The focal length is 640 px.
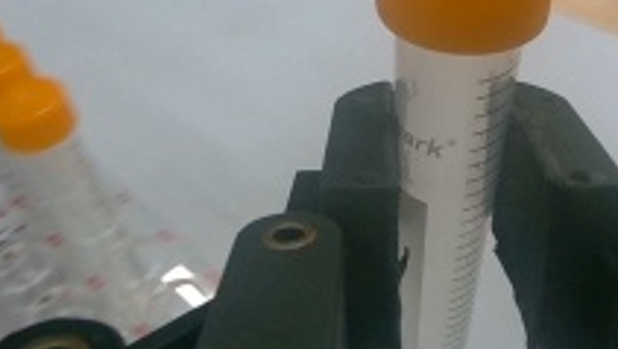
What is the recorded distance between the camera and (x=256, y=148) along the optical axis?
33.7 cm

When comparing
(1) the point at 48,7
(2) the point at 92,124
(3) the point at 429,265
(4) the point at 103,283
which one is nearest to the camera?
(3) the point at 429,265

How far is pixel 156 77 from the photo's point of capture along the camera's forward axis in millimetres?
385

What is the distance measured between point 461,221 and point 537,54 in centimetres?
31.5

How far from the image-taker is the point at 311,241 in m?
0.07

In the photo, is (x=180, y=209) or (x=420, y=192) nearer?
(x=420, y=192)

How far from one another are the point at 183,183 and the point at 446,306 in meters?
0.23

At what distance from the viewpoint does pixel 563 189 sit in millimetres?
70

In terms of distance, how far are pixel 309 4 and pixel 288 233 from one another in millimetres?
376

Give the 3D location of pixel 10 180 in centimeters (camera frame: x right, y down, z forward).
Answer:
(-10.1, 0.2, 23.4)

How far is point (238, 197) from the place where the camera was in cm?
31.4

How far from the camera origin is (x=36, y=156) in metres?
0.21

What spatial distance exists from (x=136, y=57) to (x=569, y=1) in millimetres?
303

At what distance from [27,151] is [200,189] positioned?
0.14 metres

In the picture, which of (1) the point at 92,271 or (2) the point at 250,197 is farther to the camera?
(2) the point at 250,197

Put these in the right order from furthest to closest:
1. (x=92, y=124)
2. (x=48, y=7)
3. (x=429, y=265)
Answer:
(x=48, y=7) > (x=92, y=124) > (x=429, y=265)

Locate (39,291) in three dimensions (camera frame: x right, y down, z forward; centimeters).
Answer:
(-7.8, 3.4, 20.2)

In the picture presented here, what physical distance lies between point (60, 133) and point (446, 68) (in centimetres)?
13.7

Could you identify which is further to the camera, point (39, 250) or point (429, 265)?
point (39, 250)

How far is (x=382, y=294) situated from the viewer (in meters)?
0.08

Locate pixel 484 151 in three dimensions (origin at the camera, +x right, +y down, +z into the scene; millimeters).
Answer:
(23, -3, 80)

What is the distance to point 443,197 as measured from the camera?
0.09 meters

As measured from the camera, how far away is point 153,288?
19.8 centimetres
